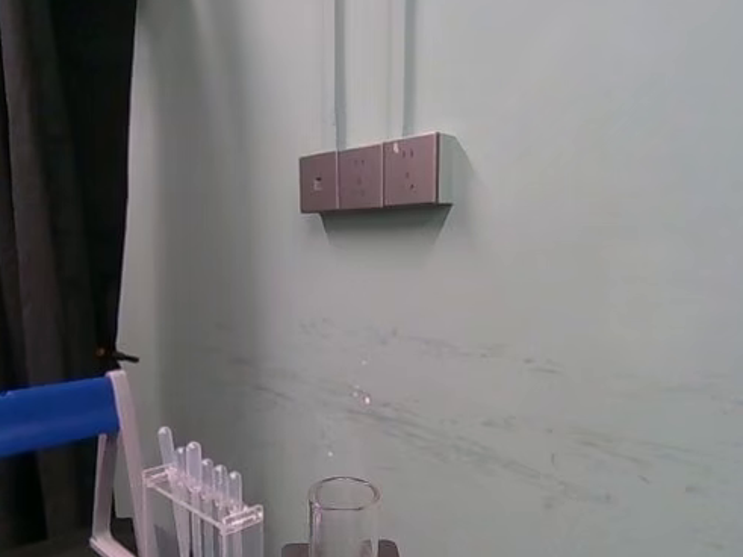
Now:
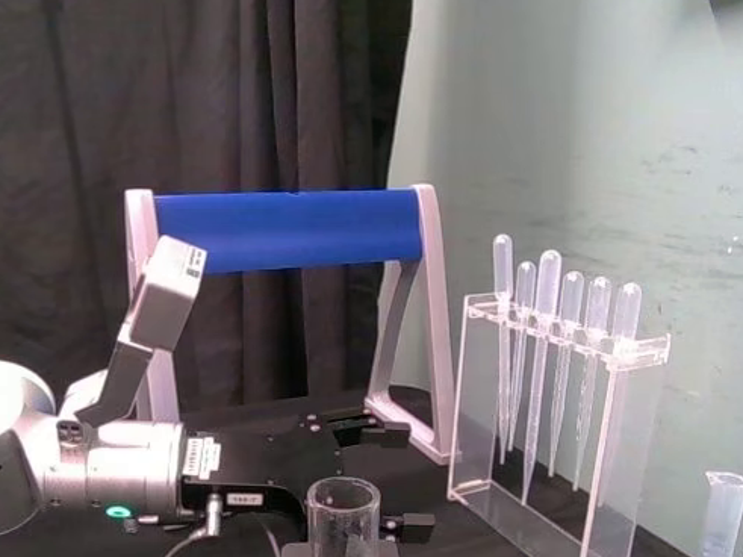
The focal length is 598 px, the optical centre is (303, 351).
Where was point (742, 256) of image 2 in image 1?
[362, 399]
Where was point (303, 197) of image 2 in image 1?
[11, 397]
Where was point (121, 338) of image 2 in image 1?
out of view
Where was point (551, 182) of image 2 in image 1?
[245, 331]
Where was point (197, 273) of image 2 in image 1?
out of view
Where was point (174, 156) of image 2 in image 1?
out of view
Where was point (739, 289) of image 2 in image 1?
[363, 422]
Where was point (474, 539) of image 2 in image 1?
out of view
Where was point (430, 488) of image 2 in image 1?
out of view
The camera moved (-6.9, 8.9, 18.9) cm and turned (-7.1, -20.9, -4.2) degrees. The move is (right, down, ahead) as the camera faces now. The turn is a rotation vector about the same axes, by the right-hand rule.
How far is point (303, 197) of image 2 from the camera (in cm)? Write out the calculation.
Match in image 1: (11, 397)
Lens distortion: small
Corrected for the turn = (11, 397) rotated by (7.1, 20.9, 4.2) degrees = (250, 309)
Disparity in y = 309 - 197 = 112 px
Pixels from centre = 309 - 351 = -42 px
Depth = (focal length * move down - pixels from centre * move ahead) / disparity = (598 * 8.9 - (-42) * 18.9) / 112 = (5322.2 - (-793.8)) / 112 = 6116 / 112 = 54.6 cm
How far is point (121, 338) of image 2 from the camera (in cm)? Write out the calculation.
Match in image 1: out of view, so can't triangulate
Depth ≈ 28.6 cm
